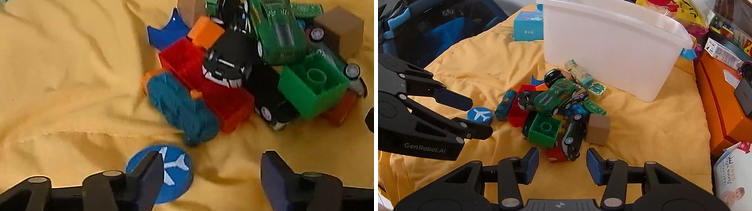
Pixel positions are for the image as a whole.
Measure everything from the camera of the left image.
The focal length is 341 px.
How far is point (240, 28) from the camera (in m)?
0.236
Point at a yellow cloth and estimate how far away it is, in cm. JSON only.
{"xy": [29, 76], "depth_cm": 24.1}
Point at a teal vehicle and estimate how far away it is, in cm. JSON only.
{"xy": [182, 109], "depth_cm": 20.3}
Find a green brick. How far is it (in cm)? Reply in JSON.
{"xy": [311, 86], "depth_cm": 19.5}
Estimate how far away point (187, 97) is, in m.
0.208
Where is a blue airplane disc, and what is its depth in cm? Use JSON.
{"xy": [173, 175], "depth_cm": 18.5}
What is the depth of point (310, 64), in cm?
20.8
